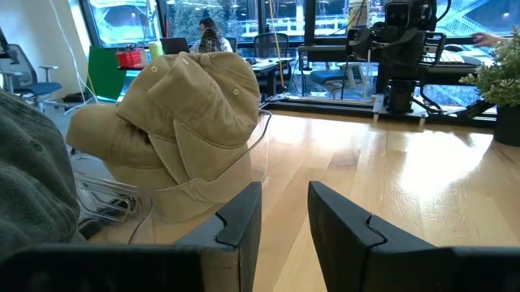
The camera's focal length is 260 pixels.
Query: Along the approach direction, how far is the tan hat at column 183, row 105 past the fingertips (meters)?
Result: 0.201 meters
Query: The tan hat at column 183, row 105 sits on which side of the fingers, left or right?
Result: Left
